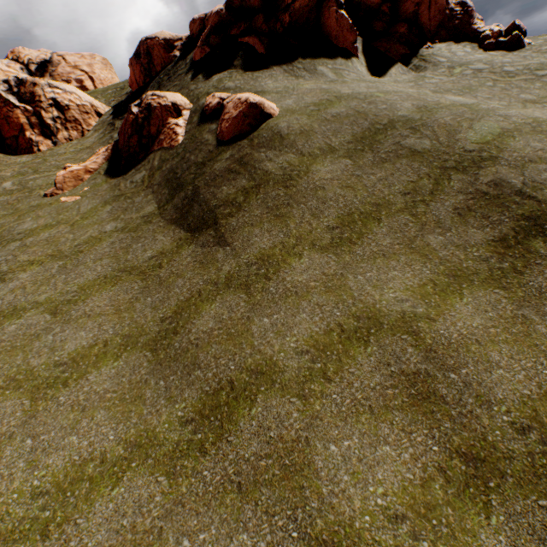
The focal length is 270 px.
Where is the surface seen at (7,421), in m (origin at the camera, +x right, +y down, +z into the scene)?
(-6.38, 3.55, 6.55)

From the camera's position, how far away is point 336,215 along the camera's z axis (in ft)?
30.9

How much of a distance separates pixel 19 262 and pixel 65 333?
598 cm

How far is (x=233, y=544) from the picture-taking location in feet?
15.3

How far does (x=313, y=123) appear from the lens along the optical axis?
12.1m

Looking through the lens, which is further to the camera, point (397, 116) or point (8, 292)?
point (397, 116)

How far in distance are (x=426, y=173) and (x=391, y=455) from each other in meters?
9.18

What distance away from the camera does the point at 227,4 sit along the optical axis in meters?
18.5

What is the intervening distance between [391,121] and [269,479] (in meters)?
13.4

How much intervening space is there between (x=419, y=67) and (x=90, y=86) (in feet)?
180

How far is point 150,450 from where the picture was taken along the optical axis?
229 inches

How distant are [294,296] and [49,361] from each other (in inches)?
283

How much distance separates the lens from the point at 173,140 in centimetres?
1507

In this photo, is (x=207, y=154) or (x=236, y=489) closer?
(x=236, y=489)

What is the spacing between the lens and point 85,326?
335 inches

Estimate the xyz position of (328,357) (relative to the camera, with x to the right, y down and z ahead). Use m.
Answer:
(1.31, 2.00, 6.50)

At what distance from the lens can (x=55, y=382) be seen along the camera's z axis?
7.24 metres

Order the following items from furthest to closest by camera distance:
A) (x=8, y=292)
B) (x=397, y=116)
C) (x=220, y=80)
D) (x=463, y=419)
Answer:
(x=220, y=80), (x=397, y=116), (x=8, y=292), (x=463, y=419)

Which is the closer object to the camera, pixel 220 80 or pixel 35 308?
pixel 35 308

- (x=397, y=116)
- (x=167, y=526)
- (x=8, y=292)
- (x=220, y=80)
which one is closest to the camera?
(x=167, y=526)

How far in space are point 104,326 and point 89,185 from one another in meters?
12.2

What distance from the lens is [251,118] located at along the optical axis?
1229 centimetres

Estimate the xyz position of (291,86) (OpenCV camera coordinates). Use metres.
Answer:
(0.98, -10.40, 15.23)
